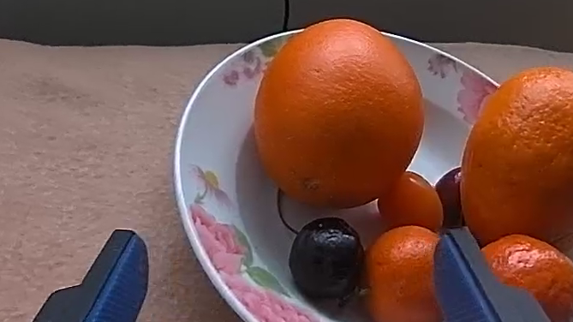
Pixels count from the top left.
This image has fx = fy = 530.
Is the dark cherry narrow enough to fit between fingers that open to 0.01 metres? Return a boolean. false
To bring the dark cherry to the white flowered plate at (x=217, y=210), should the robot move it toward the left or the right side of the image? left
